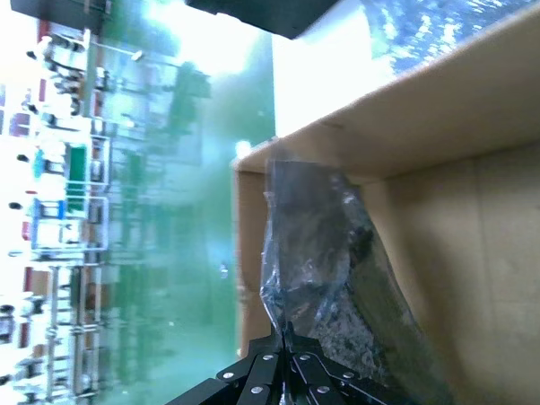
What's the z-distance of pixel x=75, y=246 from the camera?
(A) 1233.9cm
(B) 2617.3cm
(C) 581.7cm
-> C
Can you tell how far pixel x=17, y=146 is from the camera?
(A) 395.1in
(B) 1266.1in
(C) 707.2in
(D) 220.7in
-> D
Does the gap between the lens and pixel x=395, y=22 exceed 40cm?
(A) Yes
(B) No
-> B
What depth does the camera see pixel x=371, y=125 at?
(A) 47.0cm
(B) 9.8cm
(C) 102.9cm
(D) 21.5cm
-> D
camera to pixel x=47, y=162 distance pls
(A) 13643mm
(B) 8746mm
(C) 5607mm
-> C
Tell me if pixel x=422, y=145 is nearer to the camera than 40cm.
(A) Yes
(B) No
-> A
